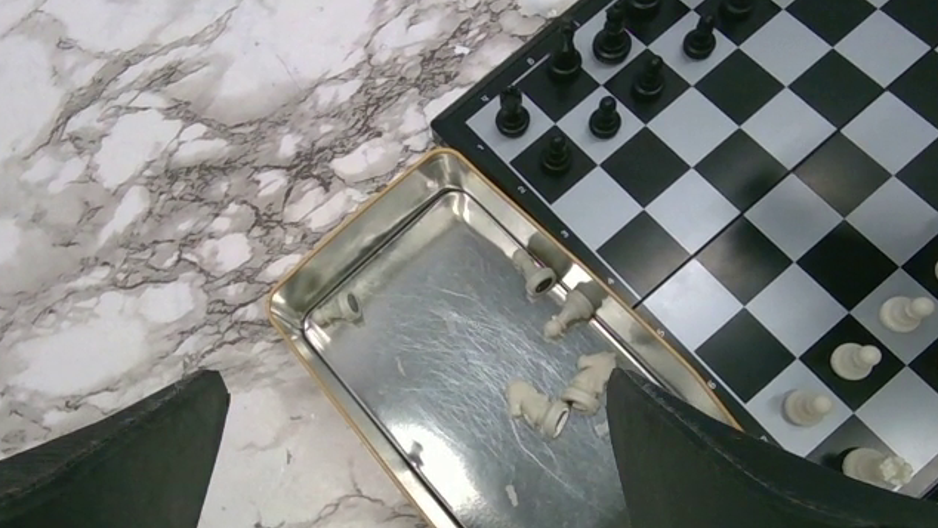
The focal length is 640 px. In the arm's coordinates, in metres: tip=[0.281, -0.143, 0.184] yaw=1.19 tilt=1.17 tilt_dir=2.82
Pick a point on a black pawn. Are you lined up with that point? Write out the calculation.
Black pawn: pixel (607, 120)
Where the gripper would land if lowered vertically: (477, 441)
Error right in the picture ~ 0.070 m
Error up in the picture ~ 0.149 m
Picture right, in the arm's axes = (cos(yaw), sin(yaw)) = (cos(1.19), sin(1.19)) = (0.372, 0.928)
Picture up, in the arm's axes = (-sin(yaw), cos(yaw)) = (-0.928, 0.372)
Move = error right * picture right + error up * picture up = 0.070 * (0.372, 0.928) + 0.149 * (-0.928, 0.372) = (-0.112, 0.120) m
Goal = tip + move = (0.281, -0.143) + (-0.112, 0.120) = (0.169, -0.023) m
Distance to move = sqrt((-0.112)**2 + 0.120**2) = 0.164 m
Lined up (within 0.02 m)? 0.164 >= 0.02, so no
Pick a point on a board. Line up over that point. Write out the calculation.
Board: pixel (773, 201)
Where the gripper would land if lowered vertically: (477, 441)
Error right in the picture ~ 0.143 m
Error up in the picture ~ 0.106 m
Picture right, in the arm's axes = (cos(yaw), sin(yaw)) = (cos(1.19), sin(1.19)) = (0.372, 0.928)
Picture up, in the arm's axes = (-sin(yaw), cos(yaw)) = (-0.928, 0.372)
Move = error right * picture right + error up * picture up = 0.143 * (0.372, 0.928) + 0.106 * (-0.928, 0.372) = (-0.045, 0.172) m
Goal = tip + move = (0.281, -0.143) + (-0.045, 0.172) = (0.236, 0.029) m
Distance to move = sqrt((-0.045)**2 + 0.172**2) = 0.178 m
Lined up before the move (within 0.02 m)? 0.178 >= 0.02, so no
